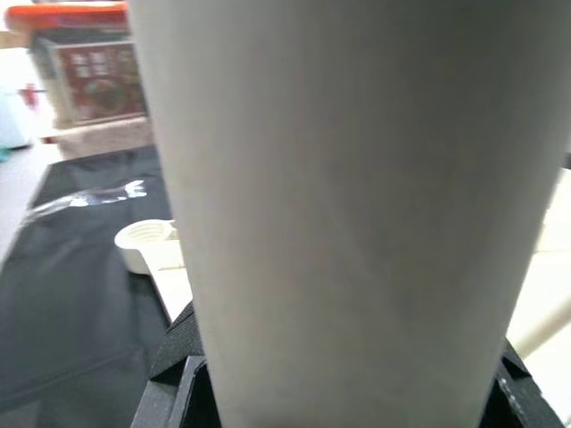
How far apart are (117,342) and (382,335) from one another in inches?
11.65

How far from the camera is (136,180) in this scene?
21.70 inches

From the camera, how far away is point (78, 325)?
31.3cm

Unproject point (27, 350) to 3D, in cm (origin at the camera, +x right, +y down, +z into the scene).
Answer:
(-21.0, 11.5, 29.4)

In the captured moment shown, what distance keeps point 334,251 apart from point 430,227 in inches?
0.55

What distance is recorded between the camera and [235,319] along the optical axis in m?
0.061

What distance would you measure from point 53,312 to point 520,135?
1.260ft

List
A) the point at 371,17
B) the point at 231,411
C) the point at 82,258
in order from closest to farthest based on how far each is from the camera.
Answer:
the point at 371,17, the point at 231,411, the point at 82,258

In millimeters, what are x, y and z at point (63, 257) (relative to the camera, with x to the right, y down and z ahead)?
(-245, 52, 398)

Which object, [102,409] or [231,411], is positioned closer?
[231,411]

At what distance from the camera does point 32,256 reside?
404 millimetres

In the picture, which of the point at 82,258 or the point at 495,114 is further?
the point at 82,258

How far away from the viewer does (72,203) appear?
19.77 inches

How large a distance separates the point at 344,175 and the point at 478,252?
0.023m

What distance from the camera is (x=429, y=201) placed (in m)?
0.050

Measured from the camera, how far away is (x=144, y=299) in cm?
33.5

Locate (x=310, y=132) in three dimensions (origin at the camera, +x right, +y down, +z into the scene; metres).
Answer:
(0.003, -0.010, 0.048)

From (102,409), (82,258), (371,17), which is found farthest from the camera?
(82,258)

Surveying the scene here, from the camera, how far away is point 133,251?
36.1 cm

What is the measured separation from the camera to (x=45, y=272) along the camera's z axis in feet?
1.240

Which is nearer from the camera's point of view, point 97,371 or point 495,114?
point 495,114

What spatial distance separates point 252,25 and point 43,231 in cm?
50.2
